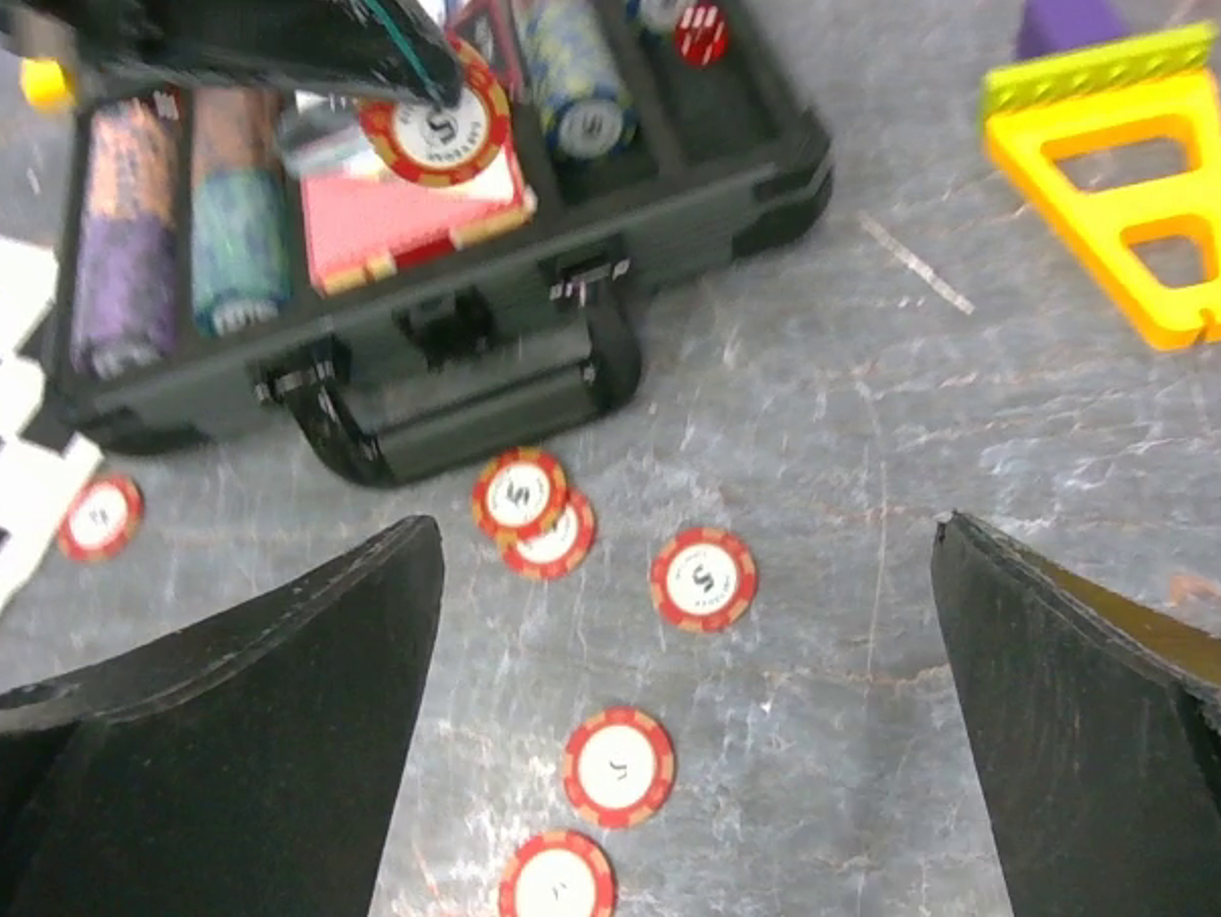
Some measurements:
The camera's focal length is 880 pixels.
the poker chip at (619, 759) how wide
In inches, please.
Answer:
I'd say 1.5 inches.
What's farther from the viewpoint: the case handle at (540, 404) or the poker chip at (619, 759)?
Answer:
The case handle sits farther back.
Compute the norm of the vector from the poker chip at (619, 759) to the yellow toy at (1120, 94). In inches, please.
Answer:
Around 13.6 inches.
